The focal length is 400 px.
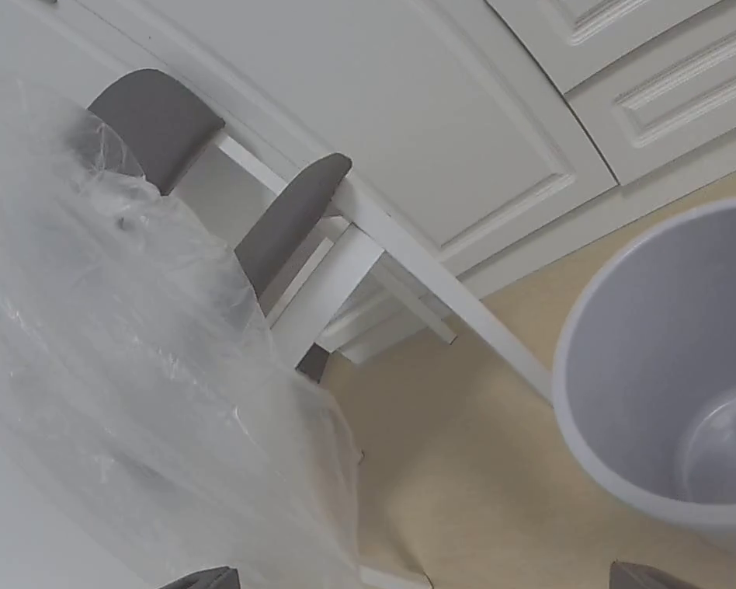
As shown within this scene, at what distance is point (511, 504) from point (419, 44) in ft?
2.095

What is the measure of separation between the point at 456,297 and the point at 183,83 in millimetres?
593

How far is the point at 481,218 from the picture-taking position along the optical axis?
0.694m

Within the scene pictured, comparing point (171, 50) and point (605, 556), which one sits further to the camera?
point (171, 50)

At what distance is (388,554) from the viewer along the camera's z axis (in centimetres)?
57.6

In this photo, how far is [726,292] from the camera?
25.5cm

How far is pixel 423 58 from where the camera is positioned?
536mm

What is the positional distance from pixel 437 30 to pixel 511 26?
0.097 metres

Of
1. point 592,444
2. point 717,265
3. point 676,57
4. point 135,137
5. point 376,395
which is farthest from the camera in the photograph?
point 376,395

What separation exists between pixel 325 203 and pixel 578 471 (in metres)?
0.418

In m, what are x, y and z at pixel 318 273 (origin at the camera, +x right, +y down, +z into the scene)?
(-0.043, -0.019, 0.356)

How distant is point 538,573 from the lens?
0.369 m

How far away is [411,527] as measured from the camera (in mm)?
579

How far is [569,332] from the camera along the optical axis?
272 millimetres

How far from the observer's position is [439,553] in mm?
501

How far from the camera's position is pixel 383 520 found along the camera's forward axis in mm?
641

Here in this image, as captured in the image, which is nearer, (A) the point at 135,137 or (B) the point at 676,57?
(B) the point at 676,57

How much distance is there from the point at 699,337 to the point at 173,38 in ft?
2.659

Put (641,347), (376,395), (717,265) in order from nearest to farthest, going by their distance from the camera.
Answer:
(717,265), (641,347), (376,395)

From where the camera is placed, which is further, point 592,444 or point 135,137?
point 135,137

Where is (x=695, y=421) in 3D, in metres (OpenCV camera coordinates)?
(0.337, 0.119, 0.318)

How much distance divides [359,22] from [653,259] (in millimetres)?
489

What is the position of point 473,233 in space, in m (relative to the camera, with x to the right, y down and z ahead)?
(0.189, -0.114, 0.722)
